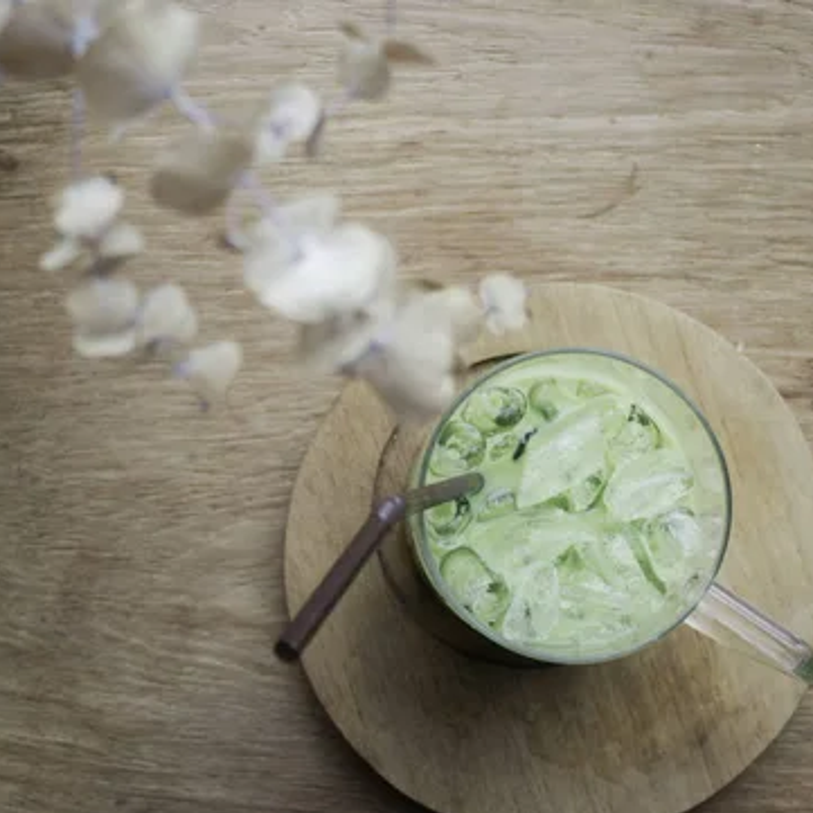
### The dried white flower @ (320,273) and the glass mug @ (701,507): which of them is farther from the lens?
It's the glass mug.

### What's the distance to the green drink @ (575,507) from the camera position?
Its depth is about 60.7 cm.

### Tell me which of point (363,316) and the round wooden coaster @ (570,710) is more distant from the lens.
That's the round wooden coaster @ (570,710).

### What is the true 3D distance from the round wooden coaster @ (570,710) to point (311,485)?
Somewhere around 9.8 cm.

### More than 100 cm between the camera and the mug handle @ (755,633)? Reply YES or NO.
NO

